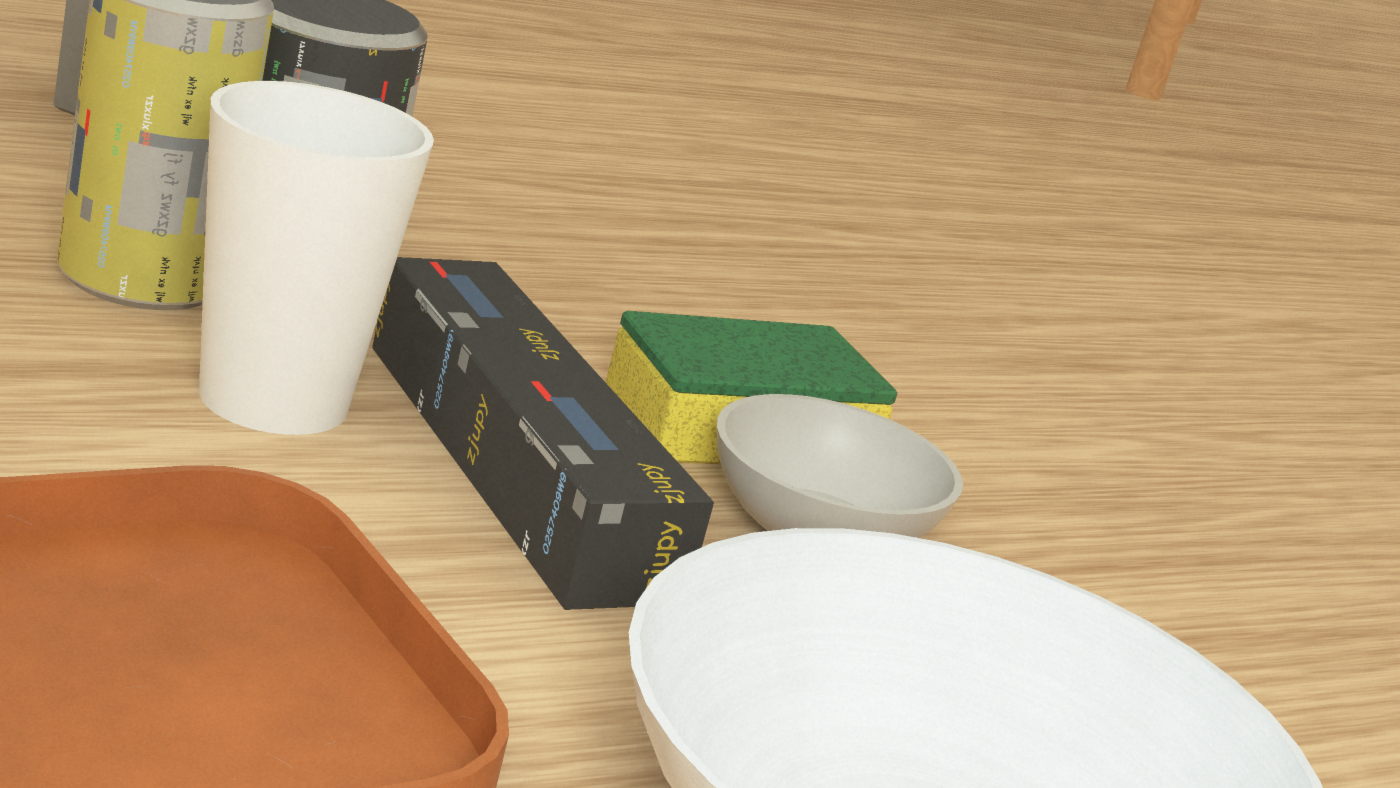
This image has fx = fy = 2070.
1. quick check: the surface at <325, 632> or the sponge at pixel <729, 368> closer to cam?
surface at <325, 632>
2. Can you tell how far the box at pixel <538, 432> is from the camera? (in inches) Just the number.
26.8
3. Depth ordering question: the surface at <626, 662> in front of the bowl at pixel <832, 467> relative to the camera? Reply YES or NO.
YES.
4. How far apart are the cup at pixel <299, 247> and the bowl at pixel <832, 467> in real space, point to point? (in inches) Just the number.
8.7
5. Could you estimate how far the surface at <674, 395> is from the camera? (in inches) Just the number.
30.2
